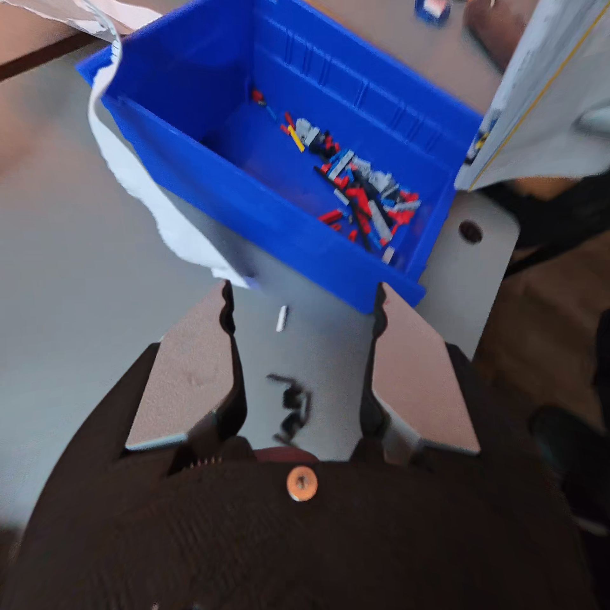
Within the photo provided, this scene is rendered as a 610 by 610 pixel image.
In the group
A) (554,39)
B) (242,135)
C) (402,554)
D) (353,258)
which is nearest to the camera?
(402,554)

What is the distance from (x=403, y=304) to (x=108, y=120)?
36.9cm

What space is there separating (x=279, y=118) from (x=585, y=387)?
65.87 inches

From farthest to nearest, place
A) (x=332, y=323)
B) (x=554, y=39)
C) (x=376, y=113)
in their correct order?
(x=376, y=113) > (x=332, y=323) > (x=554, y=39)

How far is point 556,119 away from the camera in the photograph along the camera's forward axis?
14.0 cm

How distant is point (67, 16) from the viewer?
194 millimetres

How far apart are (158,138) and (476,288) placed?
35.6 cm

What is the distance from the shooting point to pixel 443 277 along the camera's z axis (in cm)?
30.9

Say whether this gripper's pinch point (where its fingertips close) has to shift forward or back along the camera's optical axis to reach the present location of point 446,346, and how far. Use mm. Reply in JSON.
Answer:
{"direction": "back", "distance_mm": 64}

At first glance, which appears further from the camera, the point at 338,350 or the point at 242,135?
the point at 242,135

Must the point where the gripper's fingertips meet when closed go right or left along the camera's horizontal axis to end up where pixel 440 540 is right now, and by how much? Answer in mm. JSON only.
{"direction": "right", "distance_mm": 23}

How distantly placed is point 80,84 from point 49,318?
27.1cm

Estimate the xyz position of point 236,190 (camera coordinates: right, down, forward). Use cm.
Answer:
(-5.2, -8.7, 19.5)

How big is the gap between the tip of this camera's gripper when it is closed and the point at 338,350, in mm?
122

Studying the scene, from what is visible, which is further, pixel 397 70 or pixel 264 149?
pixel 264 149

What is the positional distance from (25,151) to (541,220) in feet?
2.013

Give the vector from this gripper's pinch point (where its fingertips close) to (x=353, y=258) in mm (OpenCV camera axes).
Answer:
(36, -20, 37)

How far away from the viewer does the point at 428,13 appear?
0.343 m

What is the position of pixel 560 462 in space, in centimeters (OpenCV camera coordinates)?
(30.7, 19.0, 30.8)

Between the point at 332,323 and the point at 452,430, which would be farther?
the point at 332,323

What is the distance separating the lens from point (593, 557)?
10.82 inches

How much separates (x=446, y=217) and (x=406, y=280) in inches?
3.87

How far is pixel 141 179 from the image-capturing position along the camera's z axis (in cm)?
17.5

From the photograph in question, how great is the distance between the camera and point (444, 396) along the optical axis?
71 mm

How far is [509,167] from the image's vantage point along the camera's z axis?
17.6cm

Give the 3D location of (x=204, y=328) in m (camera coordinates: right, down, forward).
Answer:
(-0.037, 0.009, 0.095)

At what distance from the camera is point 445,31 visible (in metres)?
0.352
